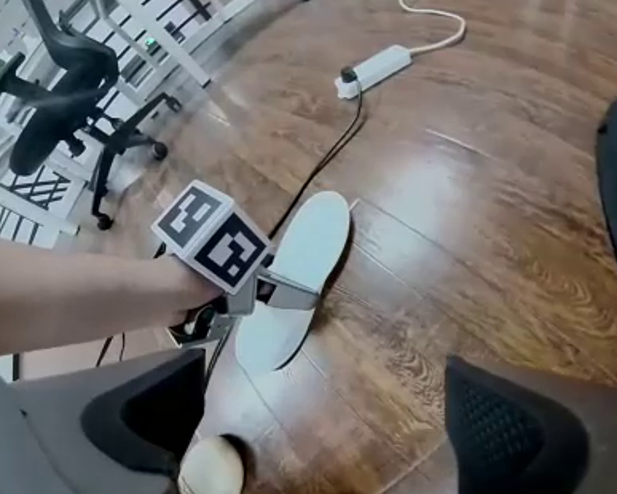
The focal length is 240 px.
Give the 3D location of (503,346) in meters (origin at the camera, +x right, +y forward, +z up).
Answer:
(0.234, 0.228, -0.125)

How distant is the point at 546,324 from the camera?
208mm

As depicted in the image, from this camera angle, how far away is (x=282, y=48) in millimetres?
775

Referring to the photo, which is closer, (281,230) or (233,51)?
(281,230)

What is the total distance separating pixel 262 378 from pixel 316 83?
70.1 centimetres

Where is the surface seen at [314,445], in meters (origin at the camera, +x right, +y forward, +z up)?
(0.004, 0.293, -0.289)

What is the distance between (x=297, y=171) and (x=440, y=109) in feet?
1.028

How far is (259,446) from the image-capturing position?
330 mm

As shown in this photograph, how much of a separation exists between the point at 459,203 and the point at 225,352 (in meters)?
0.476

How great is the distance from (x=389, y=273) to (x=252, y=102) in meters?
0.687

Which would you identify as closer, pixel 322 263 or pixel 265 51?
pixel 322 263

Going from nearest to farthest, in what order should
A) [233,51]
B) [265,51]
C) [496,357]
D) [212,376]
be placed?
[496,357], [212,376], [265,51], [233,51]

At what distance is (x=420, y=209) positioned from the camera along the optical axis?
1.110 feet

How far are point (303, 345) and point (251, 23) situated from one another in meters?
1.846

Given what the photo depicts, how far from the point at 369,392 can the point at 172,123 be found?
4.189ft

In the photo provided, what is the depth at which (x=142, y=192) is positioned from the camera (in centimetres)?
86.8

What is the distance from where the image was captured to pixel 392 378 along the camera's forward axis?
28.1cm

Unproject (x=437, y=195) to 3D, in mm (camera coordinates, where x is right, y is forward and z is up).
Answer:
(197, 332, 80)

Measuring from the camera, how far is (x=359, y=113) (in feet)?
1.529

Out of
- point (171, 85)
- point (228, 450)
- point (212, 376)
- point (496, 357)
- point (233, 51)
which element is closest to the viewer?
point (496, 357)

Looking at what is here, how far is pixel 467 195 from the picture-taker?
0.308m

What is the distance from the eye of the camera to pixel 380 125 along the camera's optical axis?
16.97 inches

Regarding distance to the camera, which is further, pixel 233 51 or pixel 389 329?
pixel 233 51
